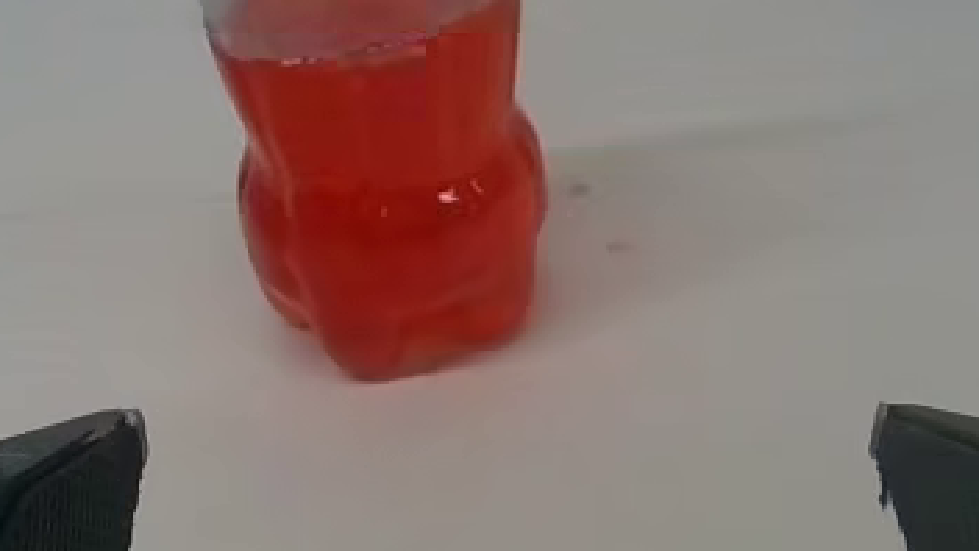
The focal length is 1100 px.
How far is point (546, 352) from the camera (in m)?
0.234
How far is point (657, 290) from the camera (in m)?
0.245
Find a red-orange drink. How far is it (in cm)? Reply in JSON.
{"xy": [390, 171], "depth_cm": 20.2}
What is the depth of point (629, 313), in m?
0.240
